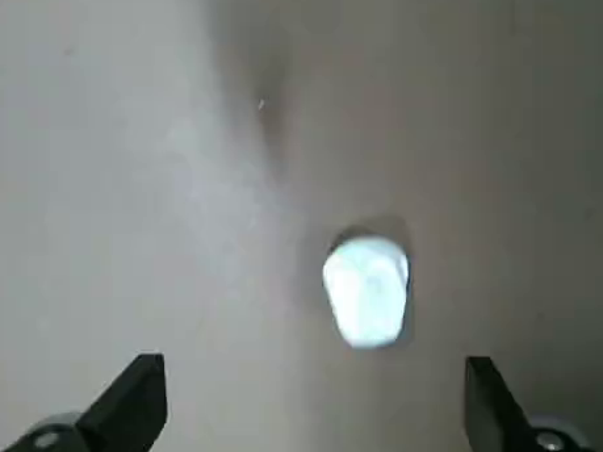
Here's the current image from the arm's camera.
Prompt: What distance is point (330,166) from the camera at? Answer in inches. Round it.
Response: 9 in

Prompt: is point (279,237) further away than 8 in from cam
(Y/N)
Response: Y

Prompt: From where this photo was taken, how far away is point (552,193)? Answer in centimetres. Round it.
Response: 23 cm

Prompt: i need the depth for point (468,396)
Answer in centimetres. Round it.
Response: 13 cm

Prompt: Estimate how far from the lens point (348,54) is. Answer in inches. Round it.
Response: 8 in

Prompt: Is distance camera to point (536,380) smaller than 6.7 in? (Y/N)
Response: N

